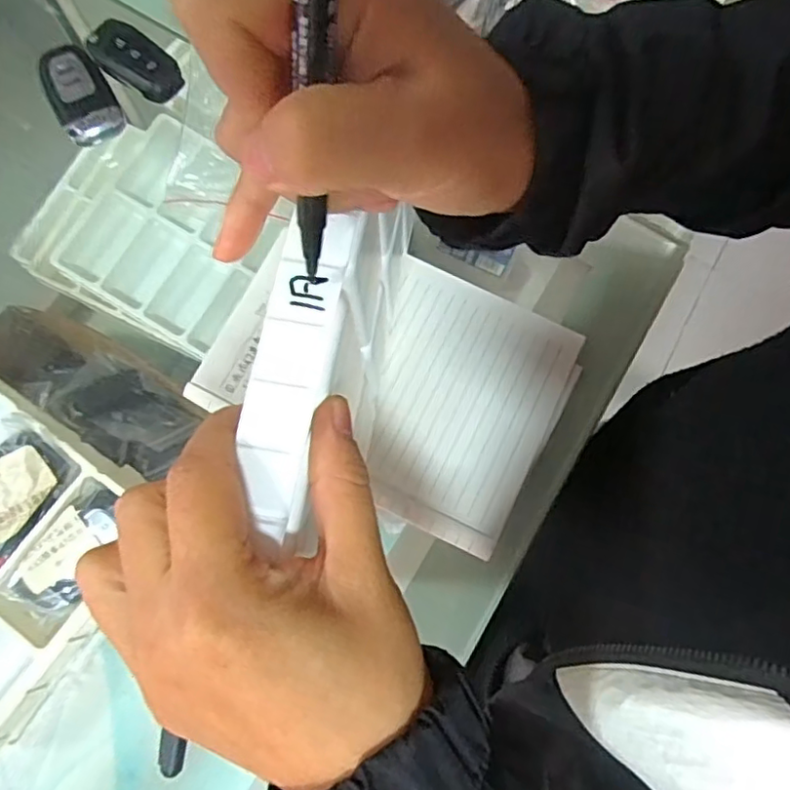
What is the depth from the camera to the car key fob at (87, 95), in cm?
38.8
